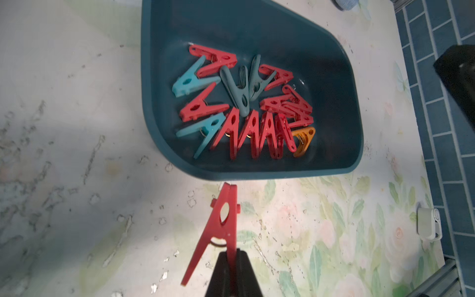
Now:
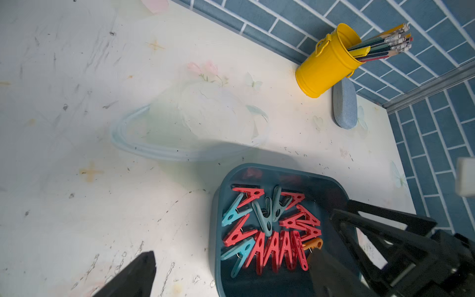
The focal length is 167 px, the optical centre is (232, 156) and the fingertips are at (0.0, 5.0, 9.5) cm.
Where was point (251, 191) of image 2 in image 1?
[217, 54]
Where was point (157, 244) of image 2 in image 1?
[72, 109]
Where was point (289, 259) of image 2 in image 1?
[273, 145]
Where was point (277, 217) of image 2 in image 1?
[257, 94]
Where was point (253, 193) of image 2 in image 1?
[221, 57]
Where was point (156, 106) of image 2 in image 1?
out of view
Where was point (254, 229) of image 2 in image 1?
[224, 104]
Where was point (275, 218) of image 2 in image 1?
[253, 95]
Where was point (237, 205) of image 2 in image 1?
[197, 68]
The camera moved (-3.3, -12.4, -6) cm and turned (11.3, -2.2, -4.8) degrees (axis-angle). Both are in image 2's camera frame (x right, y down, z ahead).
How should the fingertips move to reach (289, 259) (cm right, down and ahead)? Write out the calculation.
Same point in image 1: (273, 145)
Lens distortion: small, but non-square pixels can throw off triangulation
Depth by eye ≈ 27.0 cm
Right of the camera ≈ 9.2 cm
Down from the camera ≈ 15.6 cm
From the fingertips = (right, down, depth) − fingertips = (9.2, 15.6, 27.0) − (0.0, 5.0, 9.5) = (9.2, 10.6, 17.5) cm
Would the fingertips close on that exact spot? no
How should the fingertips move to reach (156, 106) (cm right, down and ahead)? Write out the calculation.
Same point in image 1: out of view, so can't triangulate
Depth by eye ≈ 25.7 cm
Right of the camera ≈ -11.8 cm
Down from the camera ≈ -7.3 cm
From the fingertips = (right, down, depth) − fingertips = (-11.8, -7.3, 25.7) − (0.0, 5.0, 9.5) = (-11.8, -12.3, 16.2) cm
Would the fingertips close on that exact spot? no
